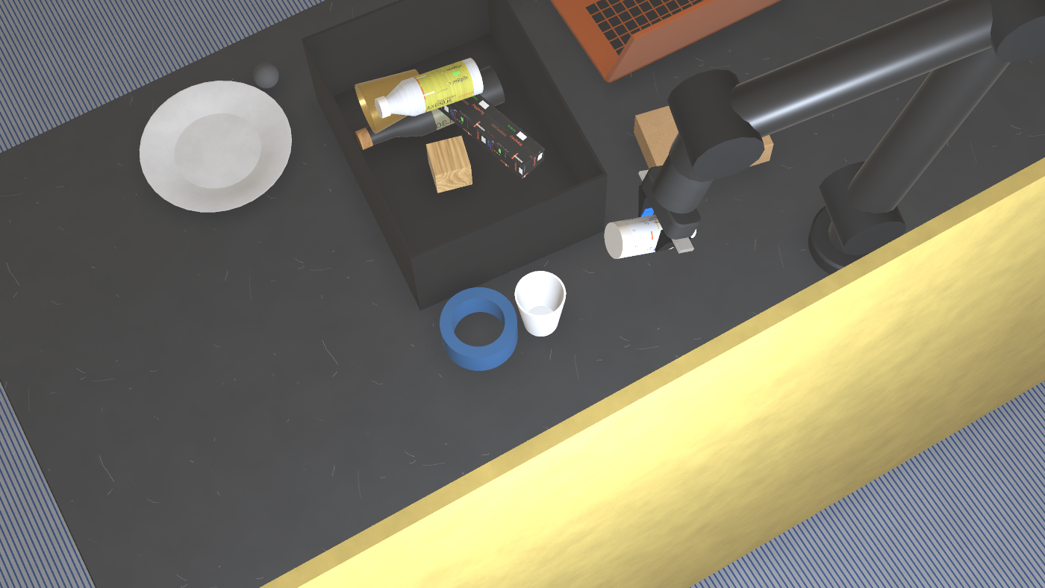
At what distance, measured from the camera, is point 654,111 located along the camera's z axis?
2355mm

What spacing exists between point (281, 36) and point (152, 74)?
867 mm

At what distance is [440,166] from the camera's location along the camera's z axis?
7.590ft

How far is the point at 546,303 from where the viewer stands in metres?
2.27

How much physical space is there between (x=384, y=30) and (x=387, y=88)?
11.0 centimetres

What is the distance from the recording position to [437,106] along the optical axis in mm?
2272

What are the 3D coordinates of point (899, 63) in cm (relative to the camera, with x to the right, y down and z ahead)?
(44.1, -26.9, 182.3)

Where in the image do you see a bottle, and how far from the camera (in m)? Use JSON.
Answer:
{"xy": [432, 89], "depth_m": 2.253}

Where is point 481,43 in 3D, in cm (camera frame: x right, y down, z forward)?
(-6.5, -39.7, 247.1)

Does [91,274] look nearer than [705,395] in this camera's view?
No

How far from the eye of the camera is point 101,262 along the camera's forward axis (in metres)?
2.32

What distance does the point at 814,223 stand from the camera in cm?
228.8

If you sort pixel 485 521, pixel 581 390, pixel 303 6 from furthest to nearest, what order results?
pixel 303 6 > pixel 581 390 > pixel 485 521

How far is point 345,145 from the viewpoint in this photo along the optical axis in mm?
2320

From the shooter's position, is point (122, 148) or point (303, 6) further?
point (303, 6)

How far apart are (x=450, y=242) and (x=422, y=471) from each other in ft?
1.06

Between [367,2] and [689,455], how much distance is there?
96.0 cm

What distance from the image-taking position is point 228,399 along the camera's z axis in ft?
7.30
